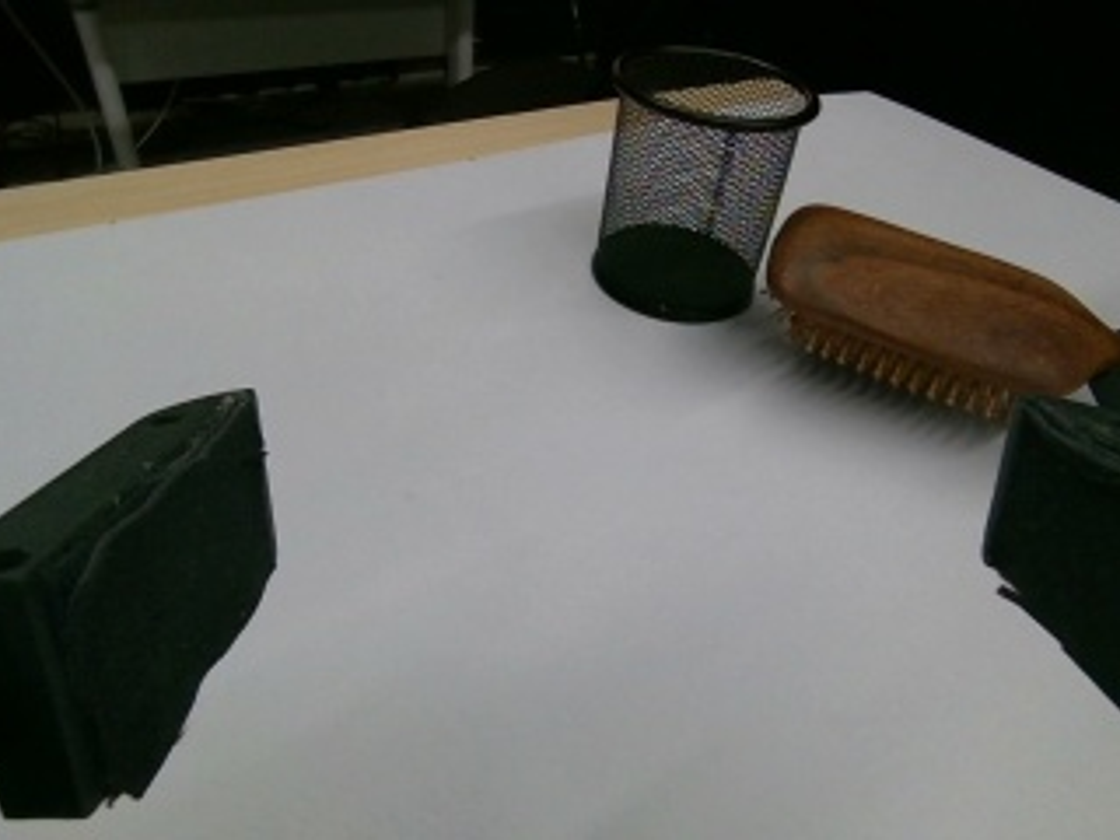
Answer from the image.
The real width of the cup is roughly 7.5 centimetres.
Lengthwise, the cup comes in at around 12.6 centimetres.
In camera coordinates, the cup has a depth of 31.4 centimetres.
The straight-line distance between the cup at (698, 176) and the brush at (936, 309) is 10.8 centimetres.
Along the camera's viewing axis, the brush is 29.6 centimetres out.
